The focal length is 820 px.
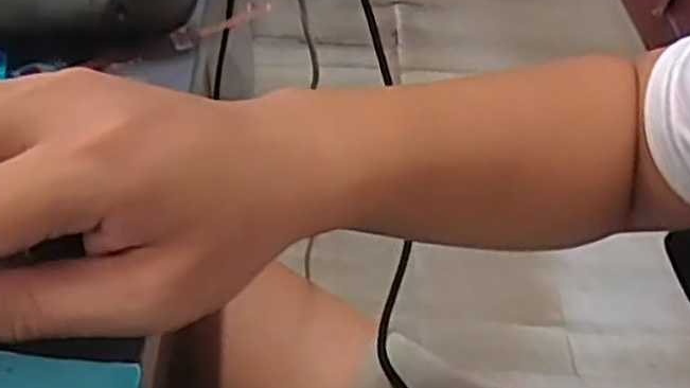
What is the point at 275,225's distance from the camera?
10.24 inches

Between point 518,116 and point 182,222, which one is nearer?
point 182,222

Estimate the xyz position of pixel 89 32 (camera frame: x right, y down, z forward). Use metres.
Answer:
(-0.111, -0.070, 0.345)

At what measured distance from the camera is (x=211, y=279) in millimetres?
241

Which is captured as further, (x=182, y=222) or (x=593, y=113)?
(x=593, y=113)

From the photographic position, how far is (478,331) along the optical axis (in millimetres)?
1168

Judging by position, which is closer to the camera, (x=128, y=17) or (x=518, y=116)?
(x=128, y=17)

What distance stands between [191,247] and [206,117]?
45 millimetres

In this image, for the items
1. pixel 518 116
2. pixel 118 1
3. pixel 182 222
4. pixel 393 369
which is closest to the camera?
pixel 182 222

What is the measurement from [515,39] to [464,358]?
0.863 metres

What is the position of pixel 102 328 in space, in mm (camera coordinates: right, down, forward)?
(-71, 39, 233)

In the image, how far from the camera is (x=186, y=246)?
0.230 metres

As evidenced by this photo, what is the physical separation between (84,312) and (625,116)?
11.33 inches

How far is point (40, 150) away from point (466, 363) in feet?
3.298

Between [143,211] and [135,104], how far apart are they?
3.2 cm

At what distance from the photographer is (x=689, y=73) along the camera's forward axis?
0.382 meters

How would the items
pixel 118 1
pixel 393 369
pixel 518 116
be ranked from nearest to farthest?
1. pixel 118 1
2. pixel 518 116
3. pixel 393 369

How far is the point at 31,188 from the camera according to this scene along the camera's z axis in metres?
0.214

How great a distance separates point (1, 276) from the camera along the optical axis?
22.8 cm

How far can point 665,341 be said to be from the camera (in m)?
1.158

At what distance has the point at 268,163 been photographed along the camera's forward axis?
0.263 m

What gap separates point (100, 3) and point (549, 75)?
0.217 metres

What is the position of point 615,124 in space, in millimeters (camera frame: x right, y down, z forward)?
(129, -34, 410)
